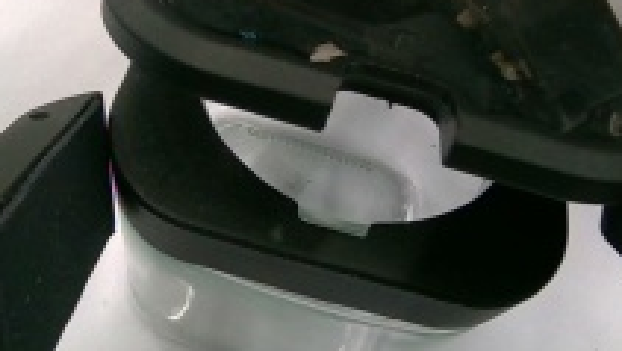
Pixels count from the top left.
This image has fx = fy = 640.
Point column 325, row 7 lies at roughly 8cm from the camera.
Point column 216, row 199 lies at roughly 8cm from the camera.
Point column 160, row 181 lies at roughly 8cm from the camera.
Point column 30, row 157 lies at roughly 8cm from the camera.
